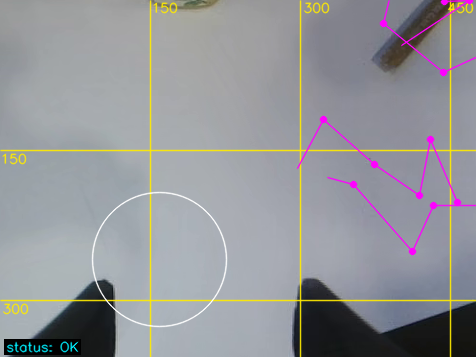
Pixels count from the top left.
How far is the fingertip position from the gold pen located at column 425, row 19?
approx. 297 mm
